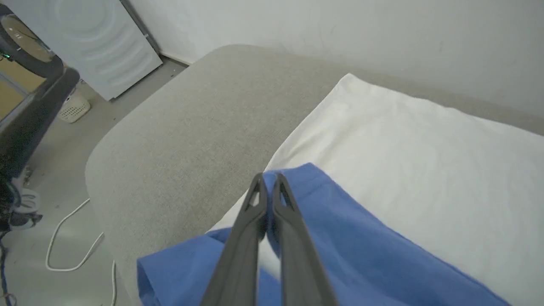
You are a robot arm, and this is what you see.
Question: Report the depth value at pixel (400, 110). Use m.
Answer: 0.28

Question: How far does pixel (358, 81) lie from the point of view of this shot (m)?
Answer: 0.34

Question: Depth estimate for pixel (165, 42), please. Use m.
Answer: 1.26

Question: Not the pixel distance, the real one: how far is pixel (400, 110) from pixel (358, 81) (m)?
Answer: 0.09

